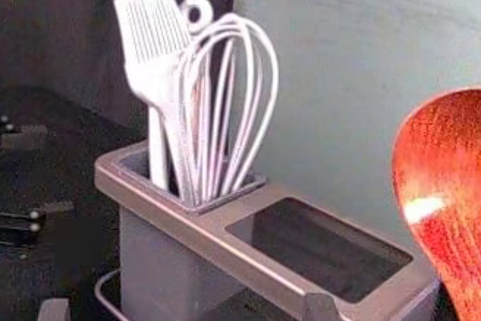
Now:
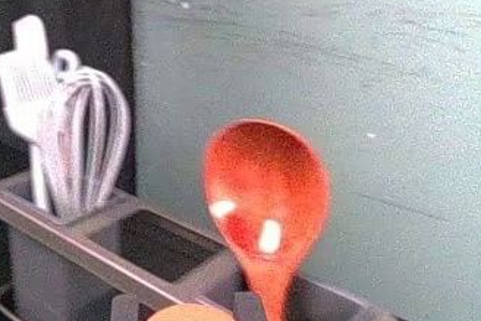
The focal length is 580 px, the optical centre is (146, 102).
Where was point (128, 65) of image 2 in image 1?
hidden
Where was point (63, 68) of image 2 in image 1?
[194, 18]
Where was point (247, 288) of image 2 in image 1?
[448, 314]
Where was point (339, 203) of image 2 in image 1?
hidden
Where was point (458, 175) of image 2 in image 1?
out of view
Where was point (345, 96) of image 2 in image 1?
out of view
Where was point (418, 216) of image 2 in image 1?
out of view
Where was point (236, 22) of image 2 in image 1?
out of view
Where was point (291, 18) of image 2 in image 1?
out of view
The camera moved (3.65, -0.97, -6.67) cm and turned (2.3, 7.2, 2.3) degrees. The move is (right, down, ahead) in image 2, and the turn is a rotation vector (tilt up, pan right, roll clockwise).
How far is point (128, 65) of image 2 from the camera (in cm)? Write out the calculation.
In image 1: hidden, so can't triangulate
Depth by eye ≈ 101.1 cm
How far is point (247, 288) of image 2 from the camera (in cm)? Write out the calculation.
In image 1: (448, 314)
Lens distortion: small
Without the rotation = (448, 314) rotated by (-2.3, -7.2, -2.3) degrees = (372, 318)
Disparity in x = 372 − 247 = 125 px
Pixels from centre = 372 − 146 = 226 px
Depth = (focal length × move right − pixels from centre × move ahead) / disparity = (580 × 3.65 − 226 × (-6.67)) / 125 = (2117 − (-1507.42)) / 125 = 3624.42 / 125 = 29.0 cm
